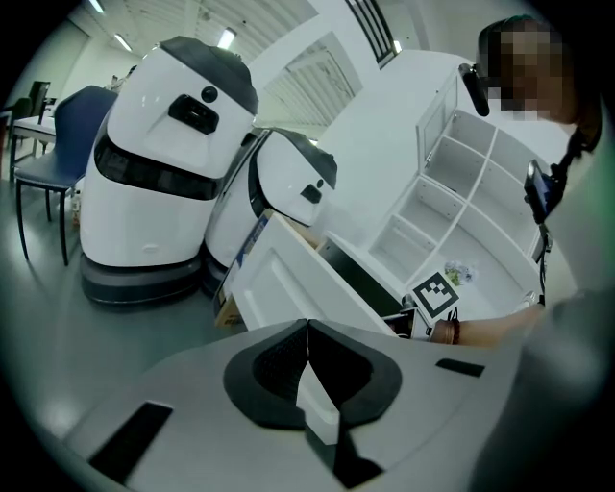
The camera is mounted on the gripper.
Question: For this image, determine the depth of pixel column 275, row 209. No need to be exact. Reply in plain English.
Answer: It's 687 millimeters away.

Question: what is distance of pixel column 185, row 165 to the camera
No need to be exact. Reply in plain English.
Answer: 350 millimeters from the camera.

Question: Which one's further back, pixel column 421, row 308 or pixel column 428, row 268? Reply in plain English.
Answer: Farther: pixel column 428, row 268

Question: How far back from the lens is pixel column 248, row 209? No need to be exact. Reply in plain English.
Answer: That's 657 millimeters.

